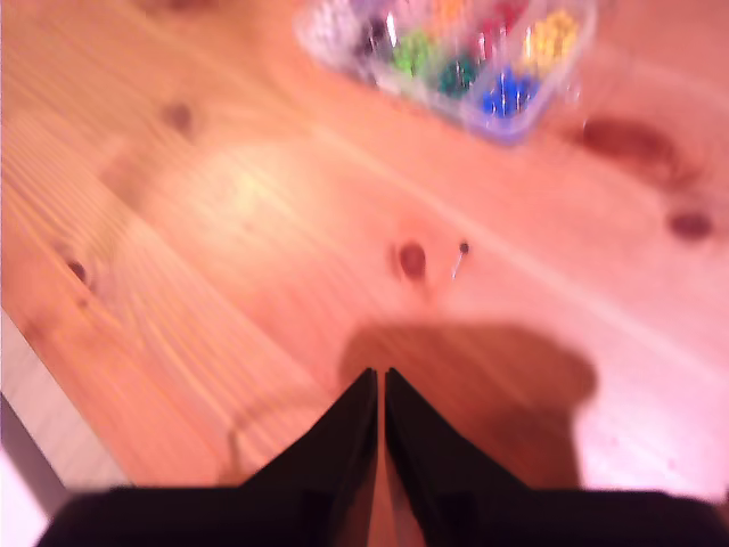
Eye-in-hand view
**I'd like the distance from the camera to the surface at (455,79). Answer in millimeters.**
That's 219 mm.

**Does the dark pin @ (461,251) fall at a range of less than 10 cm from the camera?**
Nope.

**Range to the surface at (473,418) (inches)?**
About 7.4 in.

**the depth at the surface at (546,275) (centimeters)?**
Approximately 19.4 cm.

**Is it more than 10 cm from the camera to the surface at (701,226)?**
Yep.

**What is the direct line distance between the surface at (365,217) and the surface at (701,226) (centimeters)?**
approx 12.7 cm

